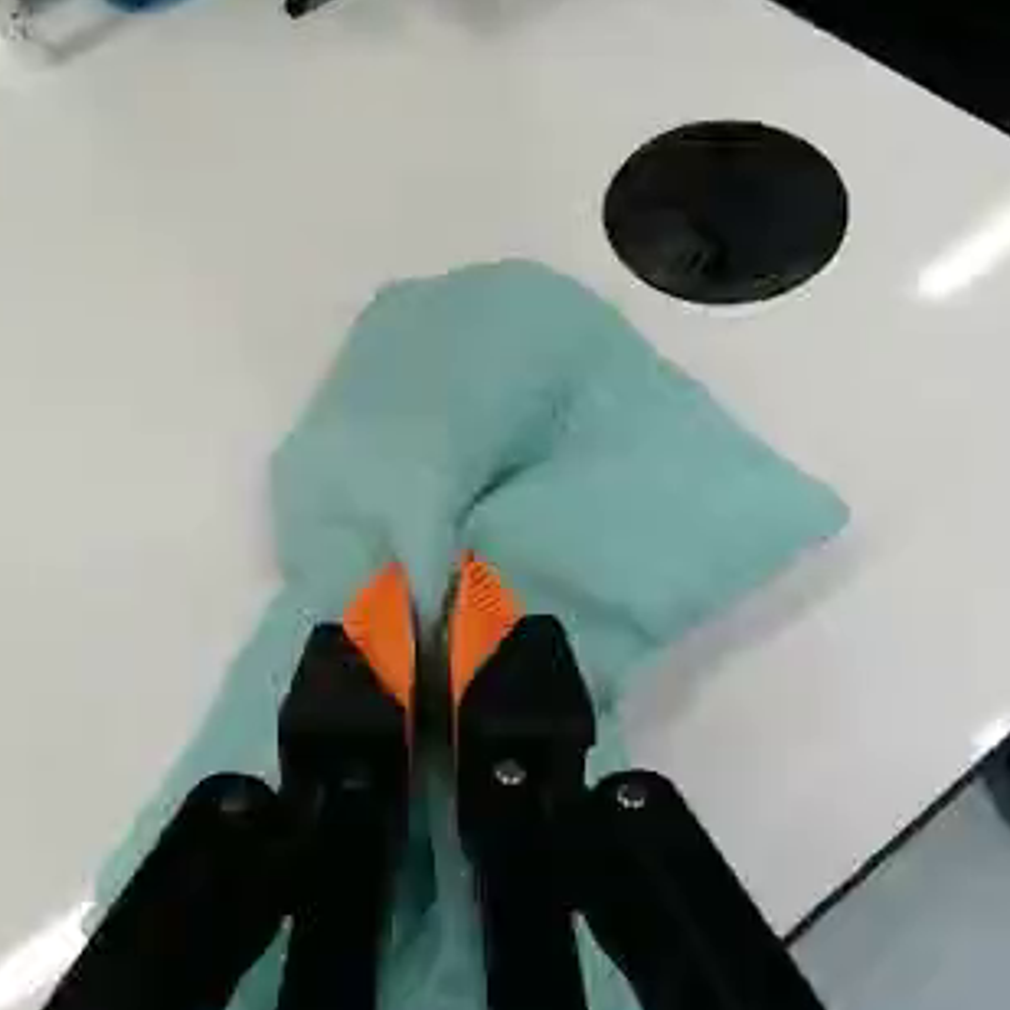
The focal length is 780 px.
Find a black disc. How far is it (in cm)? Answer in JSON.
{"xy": [727, 210], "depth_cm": 30.2}
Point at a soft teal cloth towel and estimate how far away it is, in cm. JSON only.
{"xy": [495, 413], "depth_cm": 22.0}
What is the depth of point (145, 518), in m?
0.293
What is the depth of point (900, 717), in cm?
22.0
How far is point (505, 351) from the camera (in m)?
0.227
